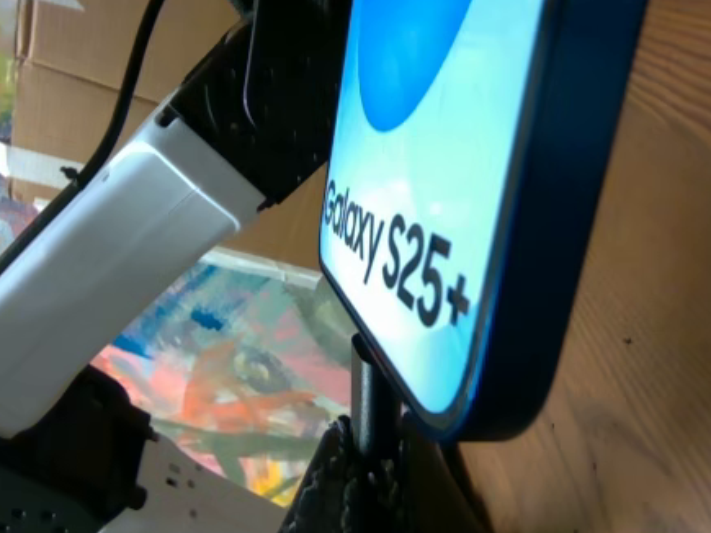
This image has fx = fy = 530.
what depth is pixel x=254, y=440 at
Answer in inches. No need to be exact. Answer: 44 in
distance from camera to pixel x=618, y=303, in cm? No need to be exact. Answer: 43 cm
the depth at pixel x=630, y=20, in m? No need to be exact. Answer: 0.04 m
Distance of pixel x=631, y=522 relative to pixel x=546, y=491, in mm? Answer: 88 mm
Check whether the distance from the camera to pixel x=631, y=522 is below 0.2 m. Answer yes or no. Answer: No
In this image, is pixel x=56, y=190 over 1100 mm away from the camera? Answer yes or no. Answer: No
